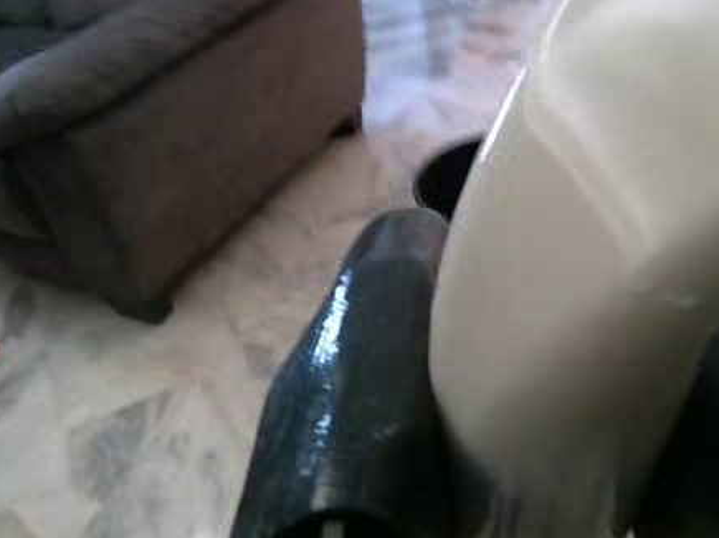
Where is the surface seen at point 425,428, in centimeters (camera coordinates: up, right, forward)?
(-1.4, 0.6, 6.0)

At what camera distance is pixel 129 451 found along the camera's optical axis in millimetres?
1147

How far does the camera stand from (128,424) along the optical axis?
1.191m

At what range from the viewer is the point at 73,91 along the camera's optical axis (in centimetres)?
100.4

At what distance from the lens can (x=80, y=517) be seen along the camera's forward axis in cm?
107.6

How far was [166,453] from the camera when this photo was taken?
112.9 centimetres

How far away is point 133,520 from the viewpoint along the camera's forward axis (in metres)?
1.052

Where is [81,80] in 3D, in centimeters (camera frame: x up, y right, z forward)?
(28.2, -41.1, 101.6)

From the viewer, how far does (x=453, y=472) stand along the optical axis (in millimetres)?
62

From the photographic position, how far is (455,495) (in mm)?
63

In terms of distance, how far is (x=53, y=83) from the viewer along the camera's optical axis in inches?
39.24
